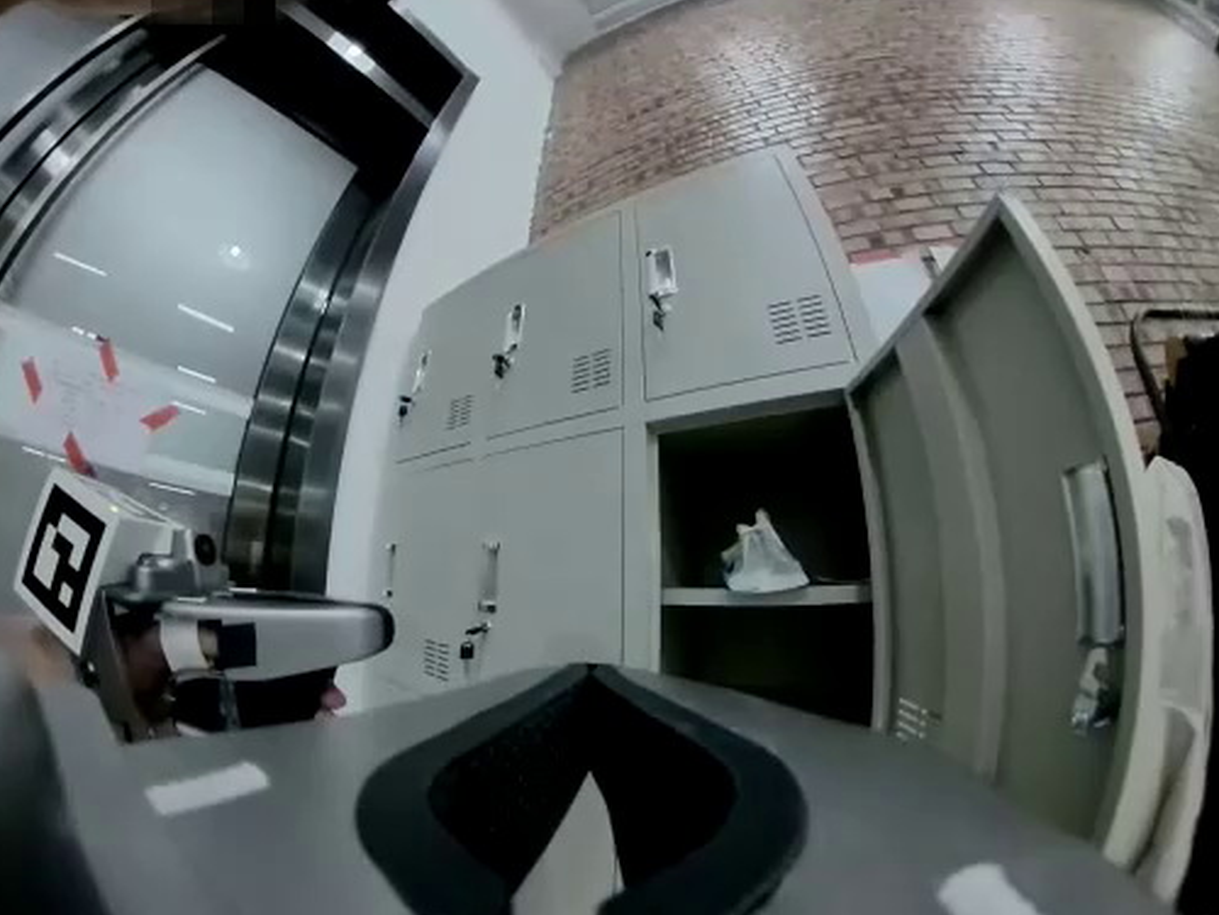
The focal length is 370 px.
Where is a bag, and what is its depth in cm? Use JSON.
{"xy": [766, 557], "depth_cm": 38.8}
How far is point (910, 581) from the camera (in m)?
0.27
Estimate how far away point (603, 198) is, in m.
1.22
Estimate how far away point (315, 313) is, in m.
0.77
